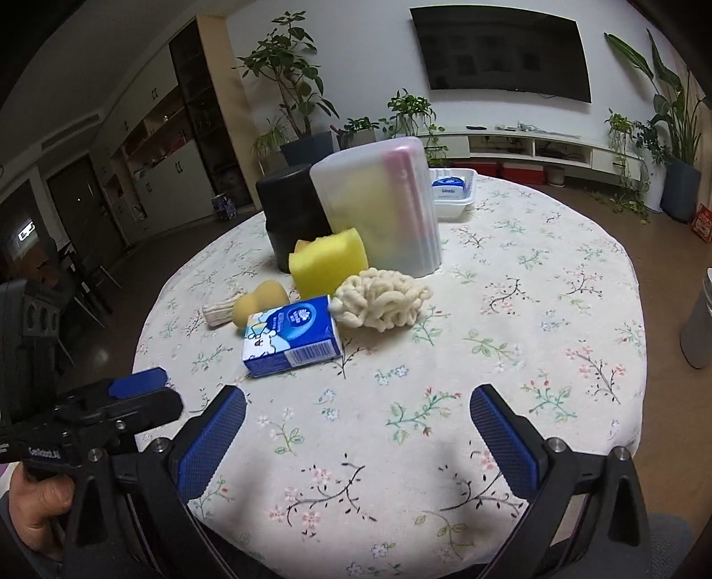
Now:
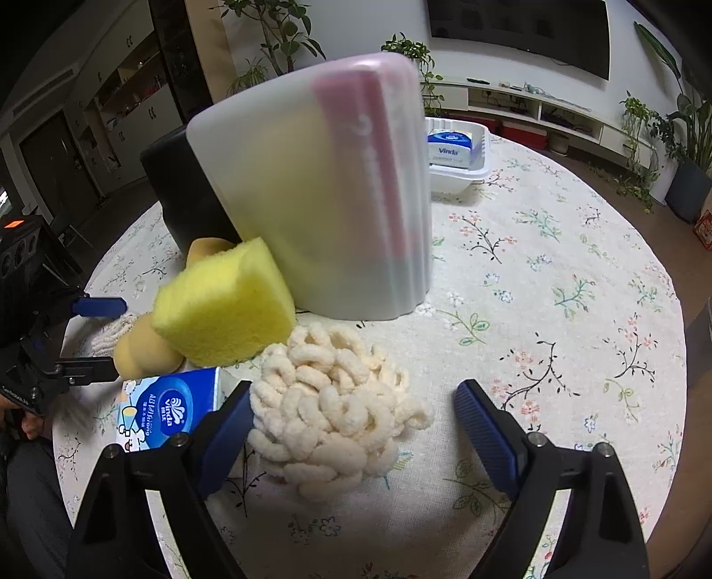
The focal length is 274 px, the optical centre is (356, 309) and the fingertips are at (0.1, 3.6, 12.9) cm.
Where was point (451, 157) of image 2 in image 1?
[450, 194]
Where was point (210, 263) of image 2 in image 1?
[327, 239]
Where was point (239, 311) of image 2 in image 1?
[345, 262]
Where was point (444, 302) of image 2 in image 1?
[450, 267]
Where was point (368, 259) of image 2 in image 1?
[407, 238]
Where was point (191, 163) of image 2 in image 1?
[299, 192]
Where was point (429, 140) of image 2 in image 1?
[434, 184]
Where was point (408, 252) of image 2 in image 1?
[426, 233]
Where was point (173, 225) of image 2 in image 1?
[275, 233]
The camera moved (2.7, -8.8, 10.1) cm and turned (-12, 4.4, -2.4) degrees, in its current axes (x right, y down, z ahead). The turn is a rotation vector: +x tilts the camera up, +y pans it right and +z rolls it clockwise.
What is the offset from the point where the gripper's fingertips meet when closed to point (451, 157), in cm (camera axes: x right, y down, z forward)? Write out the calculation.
Match in image 1: (450, 194)
Lens distortion: too large to triangulate
Depth ~ 24.3 cm
Right of the camera ~ 10.0 cm
Down from the camera ~ -16.0 cm
Offset = (right, down, depth) - fingertips = (10.0, -16.0, 24.3) - (0.1, 3.6, 12.9) = (9.9, -19.6, 11.4) cm
Between the fingers? no
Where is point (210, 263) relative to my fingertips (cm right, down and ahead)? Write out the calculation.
Match in image 1: (327, 239)
Lens distortion: too large to triangulate
Depth ~ 10.9 cm
Right of the camera ~ -6.5 cm
Down from the camera ~ -2.1 cm
Offset = (right, down, depth) - fingertips = (-6.5, -2.1, 10.9) - (0.1, 3.6, 12.9) = (-6.6, -5.7, -2.0) cm
Between the fingers? no
